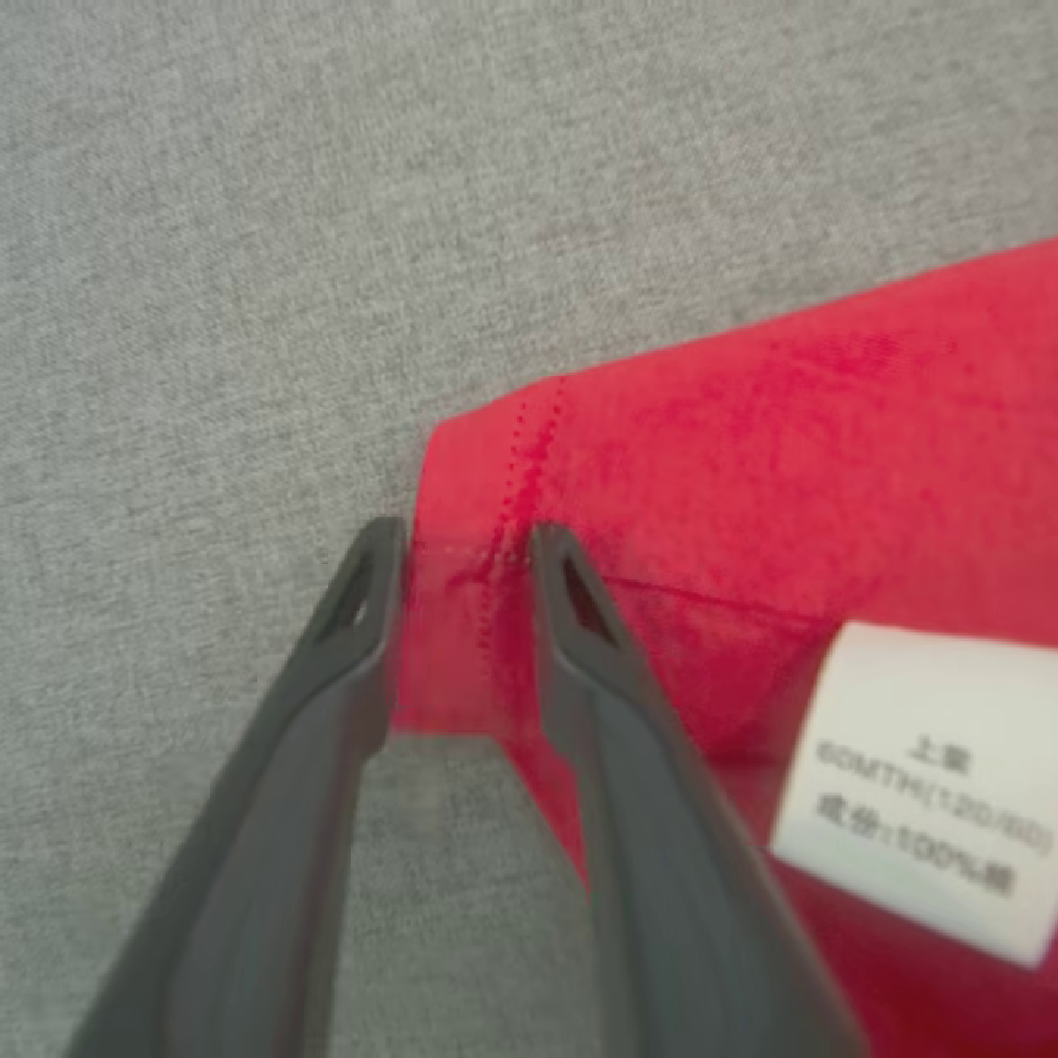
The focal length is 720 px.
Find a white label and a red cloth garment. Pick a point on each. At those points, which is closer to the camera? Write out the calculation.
White label: at (951, 744), depth ≈ 7.0 cm
Red cloth garment: at (1036, 450), depth ≈ 9.9 cm
Depths: 7.0 < 9.9
Answer: white label
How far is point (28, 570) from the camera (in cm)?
12.8
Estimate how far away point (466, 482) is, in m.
0.111
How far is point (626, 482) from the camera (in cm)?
10.8
